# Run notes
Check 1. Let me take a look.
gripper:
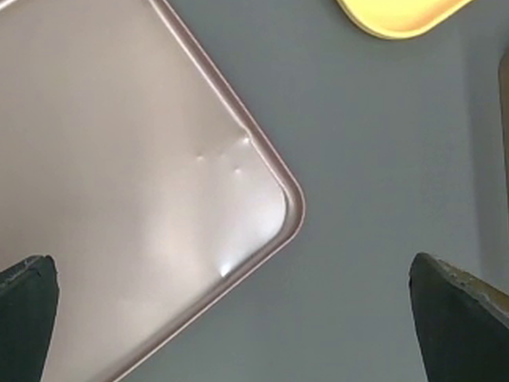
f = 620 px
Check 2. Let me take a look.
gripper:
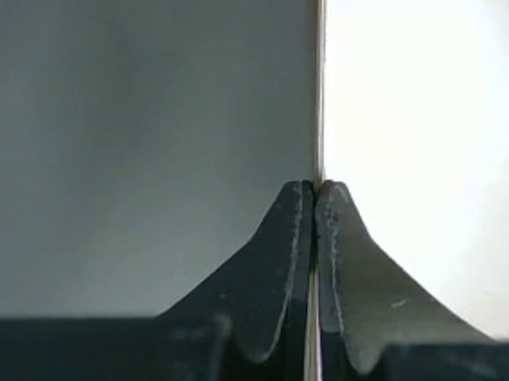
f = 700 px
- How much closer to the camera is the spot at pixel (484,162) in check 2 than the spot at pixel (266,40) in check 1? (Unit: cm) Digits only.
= 17.2
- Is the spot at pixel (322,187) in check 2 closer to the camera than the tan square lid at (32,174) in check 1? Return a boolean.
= true
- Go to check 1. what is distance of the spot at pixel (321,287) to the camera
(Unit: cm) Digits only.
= 33.2
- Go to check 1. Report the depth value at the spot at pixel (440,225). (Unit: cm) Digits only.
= 35.1
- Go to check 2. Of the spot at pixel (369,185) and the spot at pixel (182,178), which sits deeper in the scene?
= spot at pixel (182,178)
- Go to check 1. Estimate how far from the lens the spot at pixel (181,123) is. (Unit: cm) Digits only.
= 31.8
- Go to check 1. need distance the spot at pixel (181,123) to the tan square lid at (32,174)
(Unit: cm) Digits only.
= 7.9
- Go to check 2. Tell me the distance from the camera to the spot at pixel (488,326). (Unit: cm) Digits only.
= 18.1
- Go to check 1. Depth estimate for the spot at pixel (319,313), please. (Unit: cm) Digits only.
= 33.0
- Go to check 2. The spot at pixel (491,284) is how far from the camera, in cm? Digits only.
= 17.6
